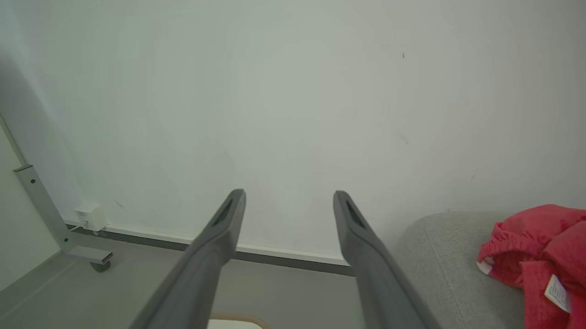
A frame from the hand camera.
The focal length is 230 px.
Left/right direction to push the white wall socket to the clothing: right.
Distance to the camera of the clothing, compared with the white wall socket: closer.
